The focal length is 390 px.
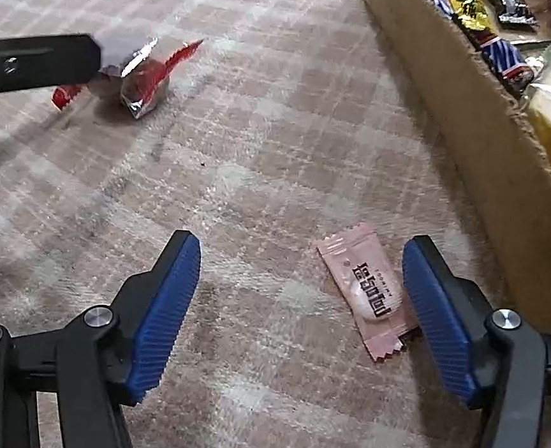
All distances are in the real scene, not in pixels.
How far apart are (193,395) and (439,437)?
81 millimetres

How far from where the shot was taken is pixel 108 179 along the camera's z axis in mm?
170

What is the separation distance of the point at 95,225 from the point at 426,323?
135 millimetres

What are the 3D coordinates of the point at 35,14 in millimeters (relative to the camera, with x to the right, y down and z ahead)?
(-214, -167, 258)

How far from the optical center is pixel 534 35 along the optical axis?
0.176 meters

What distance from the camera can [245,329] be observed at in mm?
134

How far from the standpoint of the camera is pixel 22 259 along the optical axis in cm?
15.2

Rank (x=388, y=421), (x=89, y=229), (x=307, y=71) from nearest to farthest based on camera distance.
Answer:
(x=388, y=421), (x=89, y=229), (x=307, y=71)

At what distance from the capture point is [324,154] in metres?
0.164

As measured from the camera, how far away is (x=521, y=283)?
0.111m

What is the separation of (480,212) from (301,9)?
16.4 cm

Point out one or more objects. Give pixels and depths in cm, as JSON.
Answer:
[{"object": "cardboard box", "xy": [455, 94], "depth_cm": 12.0}, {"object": "checked cloth", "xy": [270, 133], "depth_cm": 17.2}, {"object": "pink candy sachet", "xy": [369, 289], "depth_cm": 13.2}]

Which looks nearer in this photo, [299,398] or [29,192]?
[299,398]

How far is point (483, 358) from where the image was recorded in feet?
0.227

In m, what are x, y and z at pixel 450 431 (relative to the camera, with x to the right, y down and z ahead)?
(0.055, 0.072, 0.108)

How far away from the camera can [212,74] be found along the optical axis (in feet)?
0.639

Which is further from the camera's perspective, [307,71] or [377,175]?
[307,71]

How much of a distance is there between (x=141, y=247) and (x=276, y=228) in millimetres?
55
